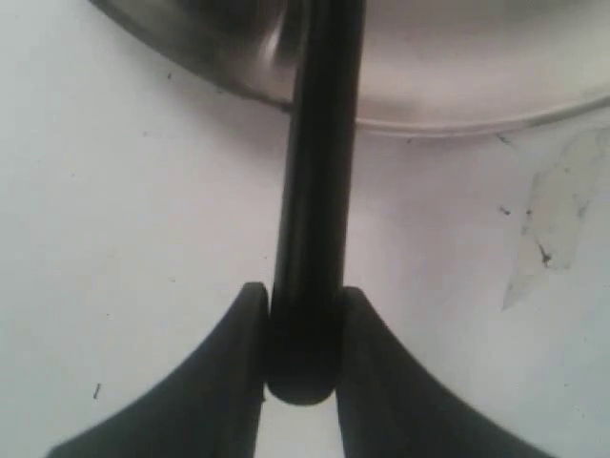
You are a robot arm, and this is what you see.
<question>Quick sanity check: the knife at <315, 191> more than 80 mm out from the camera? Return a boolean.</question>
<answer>True</answer>
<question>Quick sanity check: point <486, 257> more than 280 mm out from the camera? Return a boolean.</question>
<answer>False</answer>
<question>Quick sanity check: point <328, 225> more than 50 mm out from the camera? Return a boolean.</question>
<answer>True</answer>
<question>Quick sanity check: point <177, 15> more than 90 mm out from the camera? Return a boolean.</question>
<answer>True</answer>
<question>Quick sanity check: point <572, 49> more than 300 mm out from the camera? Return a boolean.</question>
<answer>False</answer>
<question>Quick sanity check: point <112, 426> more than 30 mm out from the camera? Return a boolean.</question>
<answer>True</answer>
